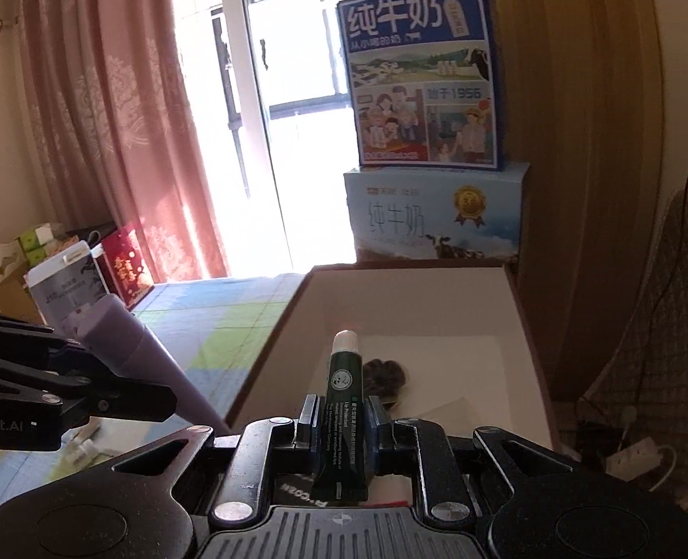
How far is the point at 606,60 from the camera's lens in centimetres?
45.3

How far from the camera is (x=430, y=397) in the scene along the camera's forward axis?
0.398 m

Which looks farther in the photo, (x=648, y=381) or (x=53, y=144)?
(x=53, y=144)

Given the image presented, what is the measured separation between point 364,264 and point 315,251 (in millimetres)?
1403

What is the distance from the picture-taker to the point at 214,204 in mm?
1495

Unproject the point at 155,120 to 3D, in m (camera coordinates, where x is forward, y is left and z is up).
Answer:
(1.343, 0.794, 0.701)

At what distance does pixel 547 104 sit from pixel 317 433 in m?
0.668

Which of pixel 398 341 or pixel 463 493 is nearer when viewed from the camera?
pixel 463 493

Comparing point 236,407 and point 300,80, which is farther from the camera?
point 300,80

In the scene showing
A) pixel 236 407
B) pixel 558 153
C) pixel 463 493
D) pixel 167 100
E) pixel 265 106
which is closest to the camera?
pixel 463 493

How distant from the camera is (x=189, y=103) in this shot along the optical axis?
1297 millimetres

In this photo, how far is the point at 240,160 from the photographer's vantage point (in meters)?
1.616

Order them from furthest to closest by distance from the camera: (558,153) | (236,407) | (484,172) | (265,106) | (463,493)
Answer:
1. (265,106)
2. (558,153)
3. (484,172)
4. (236,407)
5. (463,493)

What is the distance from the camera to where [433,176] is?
0.484m

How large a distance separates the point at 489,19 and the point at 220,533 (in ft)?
1.798

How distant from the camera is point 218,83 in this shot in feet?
4.726

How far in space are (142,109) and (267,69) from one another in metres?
0.578

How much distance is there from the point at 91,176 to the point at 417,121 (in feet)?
5.526

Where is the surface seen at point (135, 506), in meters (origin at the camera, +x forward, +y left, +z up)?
(0.048, 0.037, -0.038)

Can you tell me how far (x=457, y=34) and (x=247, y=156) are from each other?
136.4 cm

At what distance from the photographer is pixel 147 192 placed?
1.499 m

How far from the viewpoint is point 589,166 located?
1.856ft

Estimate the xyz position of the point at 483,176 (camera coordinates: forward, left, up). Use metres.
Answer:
(0.453, -0.182, 0.139)
